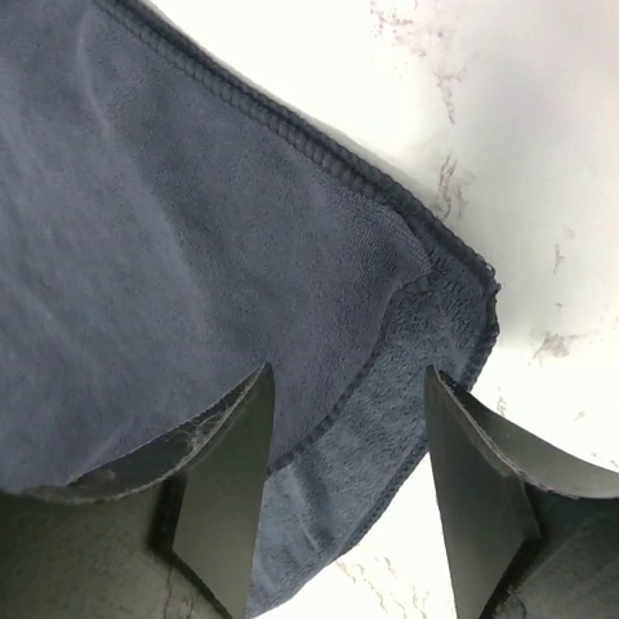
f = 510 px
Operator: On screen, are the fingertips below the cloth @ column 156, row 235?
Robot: yes
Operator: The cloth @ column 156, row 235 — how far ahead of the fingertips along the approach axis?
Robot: 4 in
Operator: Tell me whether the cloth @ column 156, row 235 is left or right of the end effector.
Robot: left
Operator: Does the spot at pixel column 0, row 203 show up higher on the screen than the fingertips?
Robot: yes
